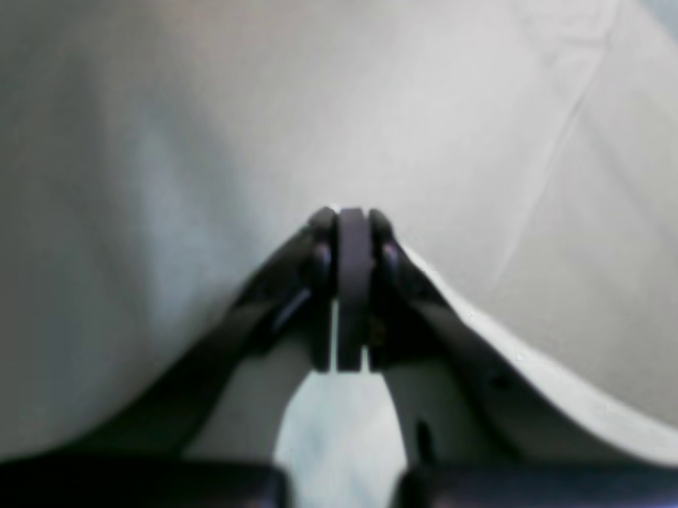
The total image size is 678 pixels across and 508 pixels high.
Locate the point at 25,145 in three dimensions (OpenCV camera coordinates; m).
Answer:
(-0.133, -0.046, 0.164)

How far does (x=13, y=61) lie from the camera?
6.58 inches

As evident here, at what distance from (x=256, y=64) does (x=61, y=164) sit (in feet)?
0.342

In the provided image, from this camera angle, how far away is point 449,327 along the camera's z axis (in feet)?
0.245

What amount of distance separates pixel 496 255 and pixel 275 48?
169mm

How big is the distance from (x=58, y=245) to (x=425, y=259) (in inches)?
6.75

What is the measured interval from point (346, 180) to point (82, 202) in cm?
12.3

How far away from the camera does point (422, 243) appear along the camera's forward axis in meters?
0.210

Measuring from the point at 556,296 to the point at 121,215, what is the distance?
23.7 centimetres

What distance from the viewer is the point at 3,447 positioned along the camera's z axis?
0.473ft

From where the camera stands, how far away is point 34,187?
16.2 cm

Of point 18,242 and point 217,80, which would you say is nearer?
point 18,242

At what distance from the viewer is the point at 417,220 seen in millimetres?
212

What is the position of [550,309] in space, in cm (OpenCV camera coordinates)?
(12.5, 3.3, 22.4)

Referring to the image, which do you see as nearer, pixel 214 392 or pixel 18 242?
pixel 214 392

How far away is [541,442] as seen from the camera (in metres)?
0.052

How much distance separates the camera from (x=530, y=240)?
0.230m

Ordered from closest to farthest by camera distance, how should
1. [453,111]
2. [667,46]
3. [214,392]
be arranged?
[214,392] < [453,111] < [667,46]

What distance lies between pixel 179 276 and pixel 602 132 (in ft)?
0.947

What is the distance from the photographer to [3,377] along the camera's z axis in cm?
14.8

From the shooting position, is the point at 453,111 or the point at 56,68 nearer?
the point at 56,68

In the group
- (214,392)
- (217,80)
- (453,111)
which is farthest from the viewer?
(453,111)

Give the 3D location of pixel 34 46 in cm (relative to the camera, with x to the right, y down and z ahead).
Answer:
(-13.5, -9.2, 17.1)
